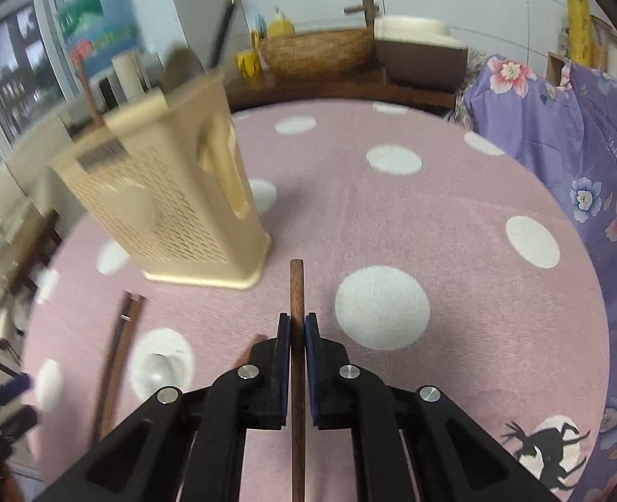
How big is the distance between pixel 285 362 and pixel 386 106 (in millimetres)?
493

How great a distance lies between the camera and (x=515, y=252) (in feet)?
0.625

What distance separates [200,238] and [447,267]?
19.4cm

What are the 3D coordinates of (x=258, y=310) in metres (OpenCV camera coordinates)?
(-0.039, 0.047, 0.198)

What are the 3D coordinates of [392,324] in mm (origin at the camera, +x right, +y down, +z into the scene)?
(60, 52, 174)

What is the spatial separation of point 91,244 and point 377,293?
40.9 cm

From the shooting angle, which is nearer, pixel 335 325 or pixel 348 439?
pixel 348 439

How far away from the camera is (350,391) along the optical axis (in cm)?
7.2

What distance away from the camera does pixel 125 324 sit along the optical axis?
0.199 m

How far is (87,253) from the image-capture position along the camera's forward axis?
0.294 m

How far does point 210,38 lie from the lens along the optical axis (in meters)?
0.678

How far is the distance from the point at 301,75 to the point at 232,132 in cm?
63.2

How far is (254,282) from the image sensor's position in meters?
0.213

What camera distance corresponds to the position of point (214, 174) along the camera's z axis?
0.145 metres

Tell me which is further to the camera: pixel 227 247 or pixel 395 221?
pixel 395 221

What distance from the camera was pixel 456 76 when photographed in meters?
0.441
